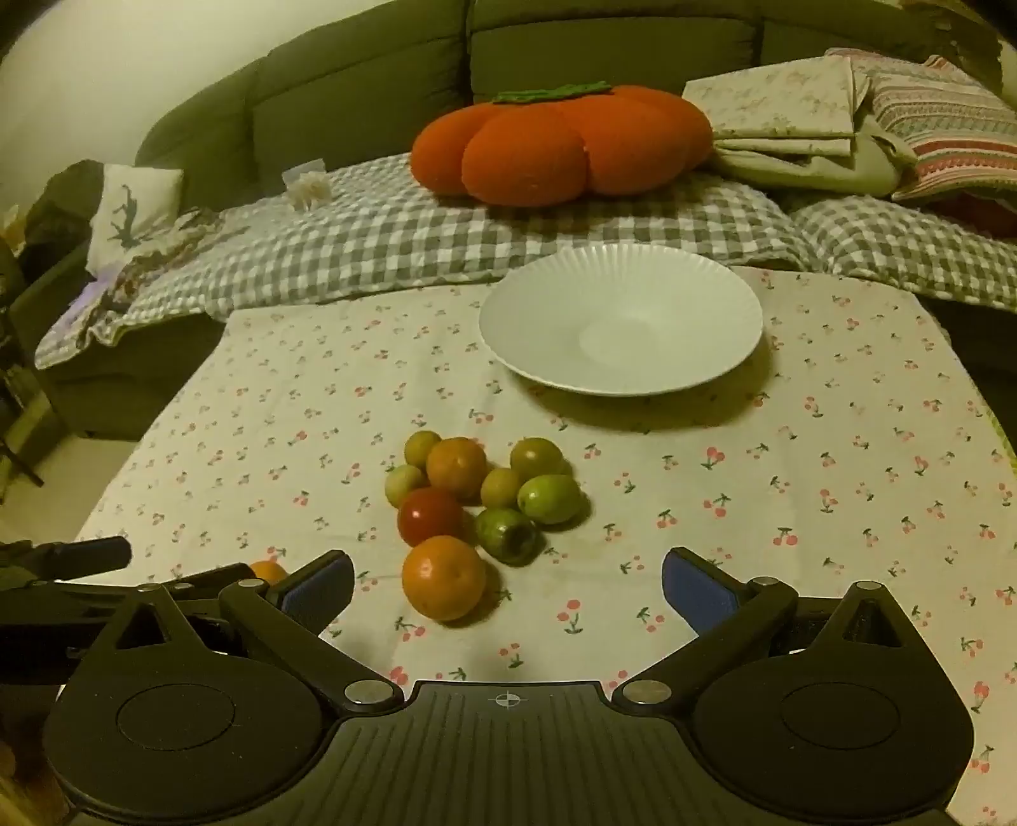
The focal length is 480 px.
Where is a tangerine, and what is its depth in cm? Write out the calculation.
Location: (443, 572)
Edges: (422, 543), (466, 614)
Size in the image = sqrt((466 - 422)**2 + (614 - 543)**2) = 84 px
True size ~ 4.1 cm
Distance = focal length * true size / size in the image = 480 * 4.1 / 84 = 23.4 cm
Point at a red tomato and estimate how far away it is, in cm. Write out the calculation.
Location: (429, 511)
Edges: (397, 521), (462, 508)
Size in the image = sqrt((462 - 397)**2 + (521 - 508)**2) = 66 px
True size ~ 3.6 cm
Distance = focal length * true size / size in the image = 480 * 3.6 / 66 = 26.2 cm
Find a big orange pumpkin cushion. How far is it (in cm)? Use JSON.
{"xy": [627, 138], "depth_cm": 38.3}
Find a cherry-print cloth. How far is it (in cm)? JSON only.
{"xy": [849, 454], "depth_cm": 24.9}
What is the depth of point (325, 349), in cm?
44.3
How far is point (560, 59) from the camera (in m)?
0.699
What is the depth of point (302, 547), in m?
0.278
